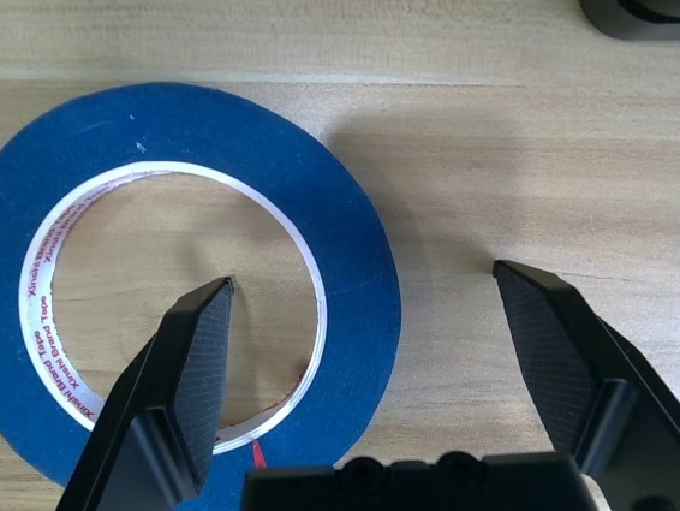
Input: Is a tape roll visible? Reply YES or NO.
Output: YES
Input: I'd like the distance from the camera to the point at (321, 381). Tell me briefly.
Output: Somewhere near 14.2 cm.
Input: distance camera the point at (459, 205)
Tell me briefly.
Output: It's about 14.1 cm away.
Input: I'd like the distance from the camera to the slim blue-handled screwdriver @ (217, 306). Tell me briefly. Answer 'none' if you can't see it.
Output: none
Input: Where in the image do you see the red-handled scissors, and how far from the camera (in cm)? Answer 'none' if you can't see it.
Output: none
